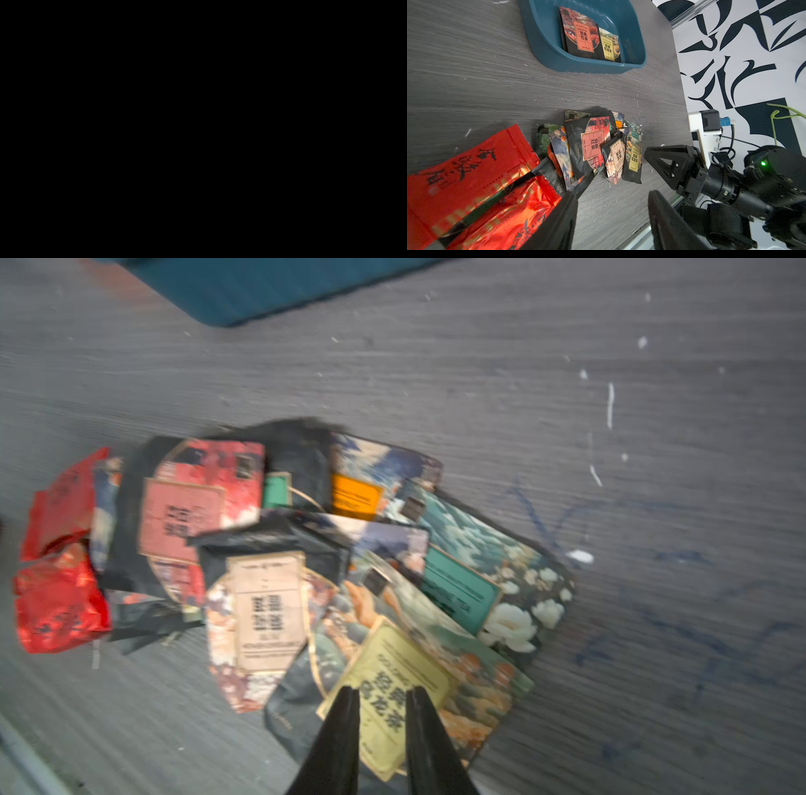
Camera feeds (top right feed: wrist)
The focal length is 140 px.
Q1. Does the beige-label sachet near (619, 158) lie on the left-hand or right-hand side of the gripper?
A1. right

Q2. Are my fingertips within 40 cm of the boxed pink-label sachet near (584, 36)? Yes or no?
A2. Yes

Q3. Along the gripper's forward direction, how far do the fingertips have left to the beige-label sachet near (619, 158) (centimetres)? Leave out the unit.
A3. 14.6

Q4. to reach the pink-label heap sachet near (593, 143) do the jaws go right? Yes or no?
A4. No

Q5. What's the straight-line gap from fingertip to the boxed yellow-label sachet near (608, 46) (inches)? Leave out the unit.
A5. 12.4

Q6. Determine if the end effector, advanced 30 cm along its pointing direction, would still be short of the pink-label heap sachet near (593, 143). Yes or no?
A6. No

